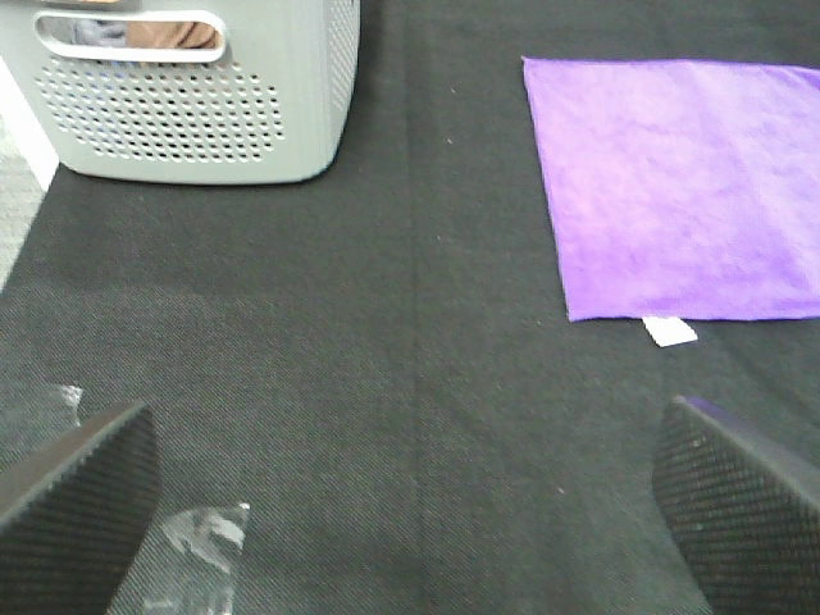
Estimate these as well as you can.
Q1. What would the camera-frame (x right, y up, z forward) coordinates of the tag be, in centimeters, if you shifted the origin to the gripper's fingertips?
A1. (14.5, 0.2, 23.0)

